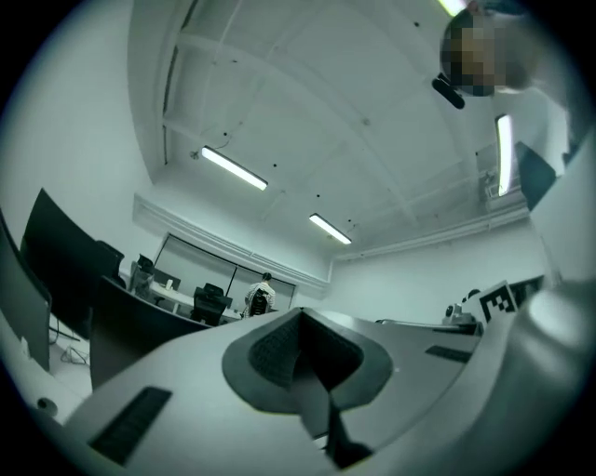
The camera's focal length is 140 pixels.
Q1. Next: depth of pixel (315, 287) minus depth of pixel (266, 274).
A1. ~1.51 metres

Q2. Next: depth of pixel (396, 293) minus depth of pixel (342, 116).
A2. ~1.18 metres

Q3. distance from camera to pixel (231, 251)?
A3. ~2.99 metres

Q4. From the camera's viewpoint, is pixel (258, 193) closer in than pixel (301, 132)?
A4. No

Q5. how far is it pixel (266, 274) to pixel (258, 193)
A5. ~1.99 metres

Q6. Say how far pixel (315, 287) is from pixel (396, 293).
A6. ~2.24 metres

